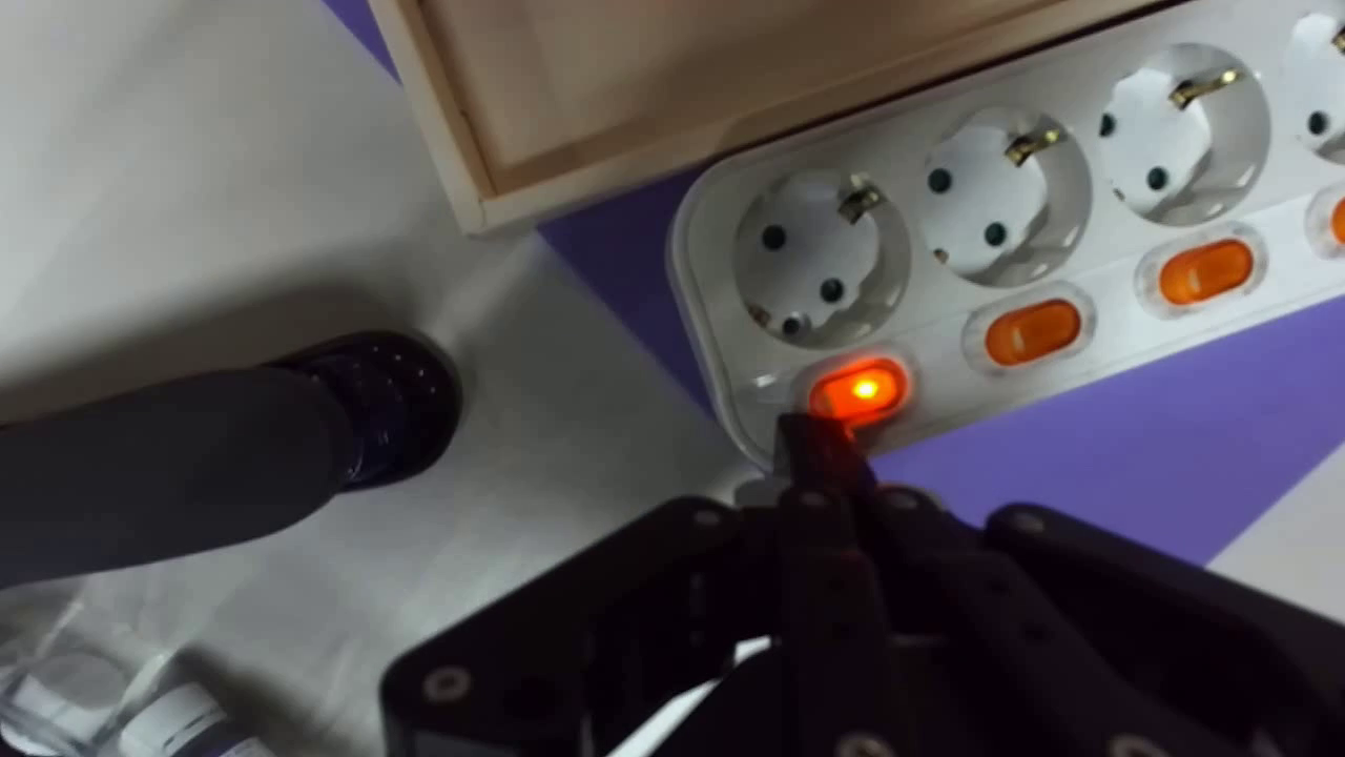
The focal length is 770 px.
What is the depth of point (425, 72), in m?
0.167
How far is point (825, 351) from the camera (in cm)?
16.9
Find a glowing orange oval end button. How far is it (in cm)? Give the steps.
Location: (865, 387)
Endpoints: (811, 410), (908, 379)
Apparent size = √((908 − 811)² + (410 − 379)²) = 102 px
Real size ≈ 2.3 cm
Distance from the camera = focal length × real size / apparent size = 770 × 2.3 / 102 = 17.4 cm
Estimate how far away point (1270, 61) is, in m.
0.167
